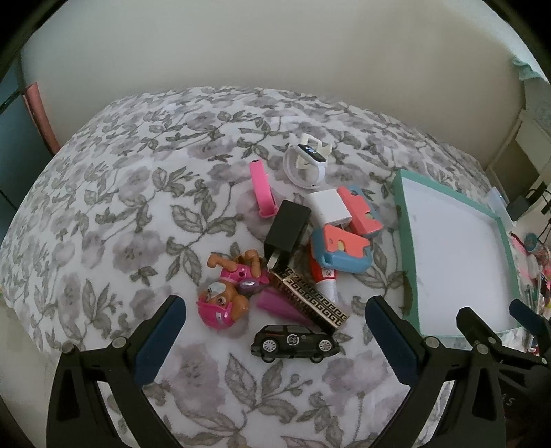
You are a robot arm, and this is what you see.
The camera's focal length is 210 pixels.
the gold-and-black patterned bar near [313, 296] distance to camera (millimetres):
178
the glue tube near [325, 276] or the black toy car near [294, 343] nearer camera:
black toy car
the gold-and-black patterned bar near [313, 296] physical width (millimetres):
23
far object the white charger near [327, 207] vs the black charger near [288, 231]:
white charger
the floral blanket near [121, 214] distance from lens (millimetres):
240
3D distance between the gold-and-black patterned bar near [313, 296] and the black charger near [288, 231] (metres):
0.064
